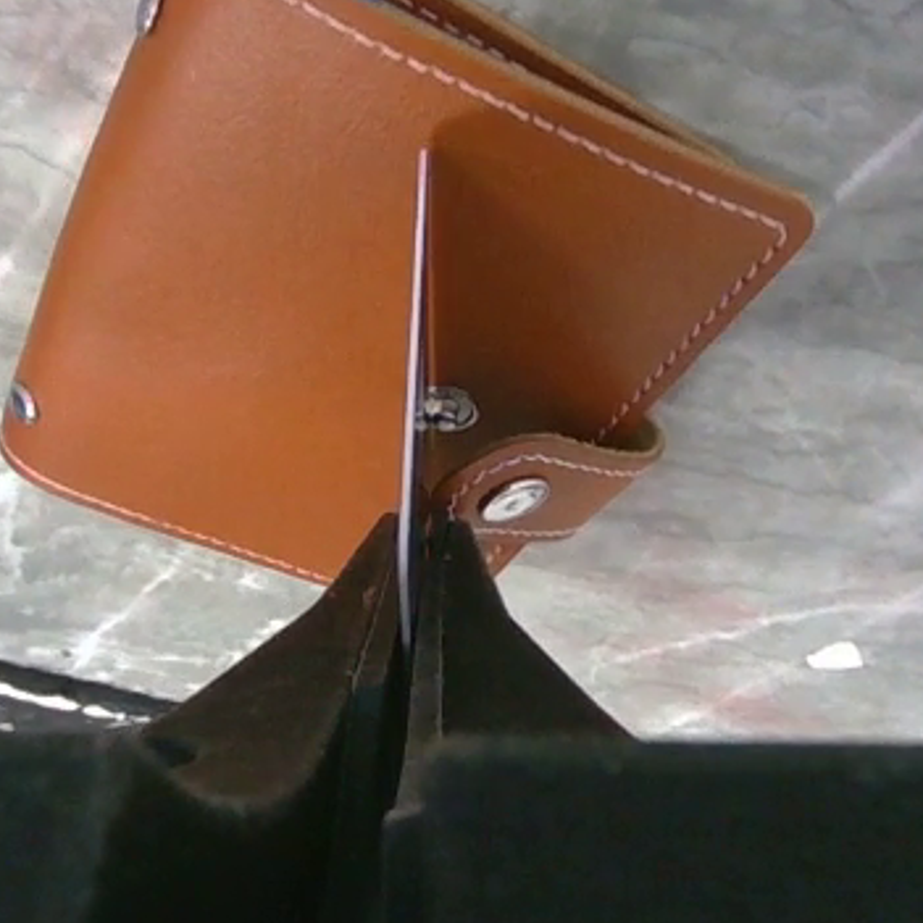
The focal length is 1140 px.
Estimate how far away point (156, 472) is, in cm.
17.4
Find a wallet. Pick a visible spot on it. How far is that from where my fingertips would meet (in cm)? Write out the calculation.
Where the fingertips would meet: at (423, 535), depth ≈ 14.9 cm
Wallet: at (211, 372), depth ≈ 16.0 cm
Ahead = object depth − fingertip depth = 16.0 − 14.9 = 1.1 cm
Right of the fingertips ≈ -3.0 cm
Down from the fingertips ≈ -2.1 cm
Distance = √(ahead² + right² + down²) = √(1.1² + (-3.0)² + (-2.1)²) = 3.8 cm
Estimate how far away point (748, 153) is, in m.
0.14
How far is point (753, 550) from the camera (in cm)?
19.5
